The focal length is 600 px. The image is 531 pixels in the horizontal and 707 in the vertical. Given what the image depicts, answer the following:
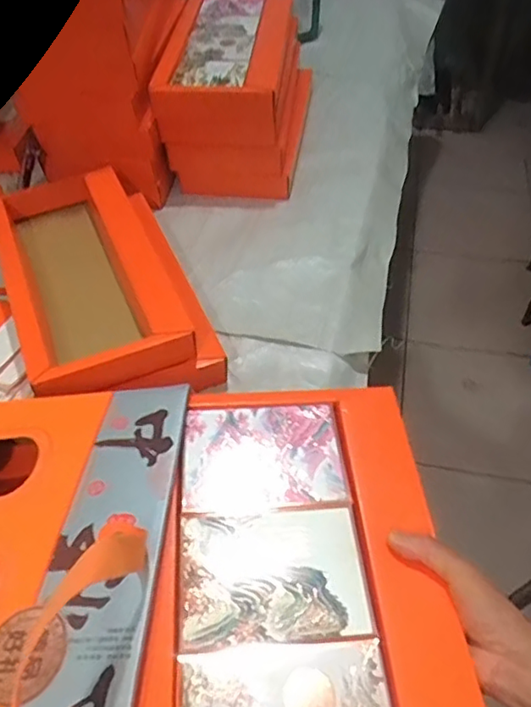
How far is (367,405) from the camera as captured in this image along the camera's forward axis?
1.700 feet

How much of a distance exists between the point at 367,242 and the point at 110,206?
0.43 metres

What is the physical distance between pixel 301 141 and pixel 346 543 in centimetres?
90.9

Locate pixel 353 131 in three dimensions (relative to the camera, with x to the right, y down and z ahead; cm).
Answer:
(18.0, -45.4, 121.4)

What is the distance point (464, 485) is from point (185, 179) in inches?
39.49

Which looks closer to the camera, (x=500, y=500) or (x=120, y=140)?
(x=120, y=140)

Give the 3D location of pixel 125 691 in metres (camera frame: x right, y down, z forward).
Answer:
(-0.079, 0.192, 0.340)

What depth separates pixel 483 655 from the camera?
0.38 metres

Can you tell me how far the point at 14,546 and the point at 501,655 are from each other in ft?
1.10

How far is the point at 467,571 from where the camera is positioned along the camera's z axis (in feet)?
1.30

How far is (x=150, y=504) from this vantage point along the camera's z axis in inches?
16.78

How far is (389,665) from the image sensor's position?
1.231 ft

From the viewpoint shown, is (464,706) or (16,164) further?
(16,164)

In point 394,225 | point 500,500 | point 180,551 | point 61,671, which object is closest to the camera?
point 61,671

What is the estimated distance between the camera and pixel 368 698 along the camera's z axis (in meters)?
0.36

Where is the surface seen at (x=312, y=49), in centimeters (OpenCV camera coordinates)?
(11.7, -75.1, 146.3)

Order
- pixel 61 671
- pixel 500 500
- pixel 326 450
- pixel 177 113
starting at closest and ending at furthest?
pixel 61 671 → pixel 326 450 → pixel 177 113 → pixel 500 500

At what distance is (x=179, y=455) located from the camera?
0.46 metres

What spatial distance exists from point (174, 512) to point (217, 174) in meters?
0.78

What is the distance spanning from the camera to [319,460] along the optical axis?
47.4cm

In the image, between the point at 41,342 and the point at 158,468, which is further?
the point at 41,342

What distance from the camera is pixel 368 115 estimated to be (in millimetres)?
1278

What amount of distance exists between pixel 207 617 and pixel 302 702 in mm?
77
